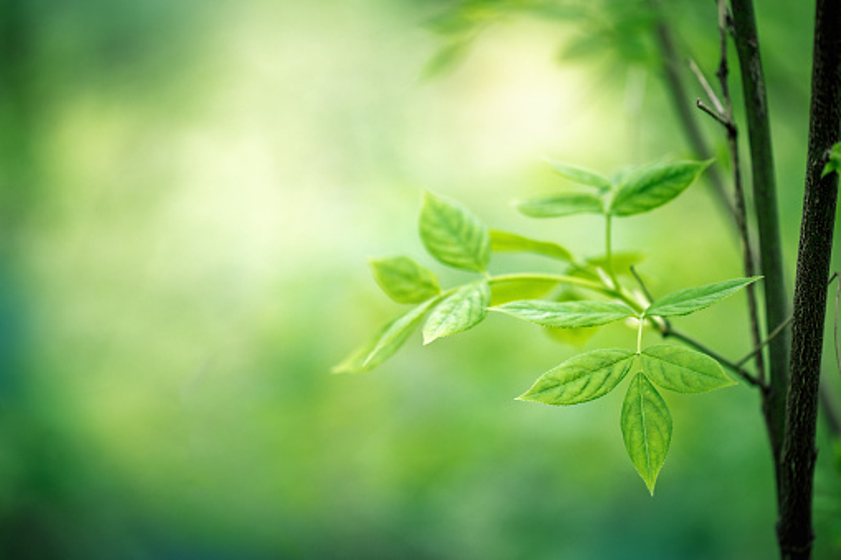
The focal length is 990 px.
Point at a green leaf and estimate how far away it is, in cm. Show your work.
Pixel: (567, 313)
Endpoints: (491, 309), (635, 314)
Span in the image = √((635 - 491)² + (314 - 309)²) = 144 px
True span ≈ 4.8 cm
Distance from the camera = focal length × true span / span in the image = 990 × 4.8 / 144 = 33.0 cm
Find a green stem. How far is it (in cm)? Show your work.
Pixel: (610, 250)
Endpoints: (607, 215), (613, 288)
Span in the image = √((613 - 607)² + (288 - 215)²) = 73 px
True span ≈ 3.0 cm
Distance from the camera = focal length × true span / span in the image = 990 × 3.0 / 73 = 40.7 cm
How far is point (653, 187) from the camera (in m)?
0.379
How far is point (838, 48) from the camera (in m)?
0.320
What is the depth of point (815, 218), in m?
0.321
